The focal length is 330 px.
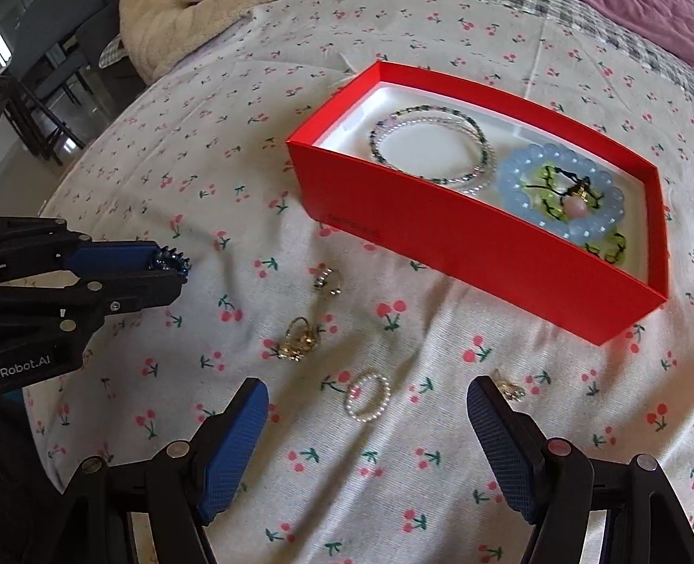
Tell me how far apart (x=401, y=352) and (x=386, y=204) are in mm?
66

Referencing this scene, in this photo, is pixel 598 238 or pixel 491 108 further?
pixel 491 108

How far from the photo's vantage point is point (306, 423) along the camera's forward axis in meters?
0.138

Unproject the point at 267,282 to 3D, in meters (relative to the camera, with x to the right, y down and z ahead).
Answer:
(-0.042, 0.000, 0.172)

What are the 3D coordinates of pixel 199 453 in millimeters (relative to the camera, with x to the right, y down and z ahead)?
(-38, 43, 70)

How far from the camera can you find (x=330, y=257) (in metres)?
0.175

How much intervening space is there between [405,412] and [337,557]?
0.074m

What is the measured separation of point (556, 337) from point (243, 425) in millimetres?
143

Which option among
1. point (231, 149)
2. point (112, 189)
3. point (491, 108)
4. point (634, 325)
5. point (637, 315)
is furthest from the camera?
point (112, 189)

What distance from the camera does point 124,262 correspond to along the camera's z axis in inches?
5.96

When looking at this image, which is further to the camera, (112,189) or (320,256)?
(112,189)

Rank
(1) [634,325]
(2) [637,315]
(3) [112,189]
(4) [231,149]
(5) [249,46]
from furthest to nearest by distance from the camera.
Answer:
(5) [249,46], (3) [112,189], (4) [231,149], (1) [634,325], (2) [637,315]

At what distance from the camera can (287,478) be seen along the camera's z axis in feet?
0.415

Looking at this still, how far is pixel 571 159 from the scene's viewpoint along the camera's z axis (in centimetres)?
13.6

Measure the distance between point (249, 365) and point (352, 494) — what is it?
7.9 cm

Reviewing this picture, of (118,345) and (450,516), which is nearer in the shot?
(450,516)

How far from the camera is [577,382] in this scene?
126mm

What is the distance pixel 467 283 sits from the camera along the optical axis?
15.7cm

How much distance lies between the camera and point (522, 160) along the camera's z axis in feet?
0.456

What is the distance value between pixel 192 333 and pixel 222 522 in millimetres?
100

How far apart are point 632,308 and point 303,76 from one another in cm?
30.1

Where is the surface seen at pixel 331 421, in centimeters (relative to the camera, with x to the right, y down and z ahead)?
(-0.7, 6.1, 13.7)

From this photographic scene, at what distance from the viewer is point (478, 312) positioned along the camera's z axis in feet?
0.489
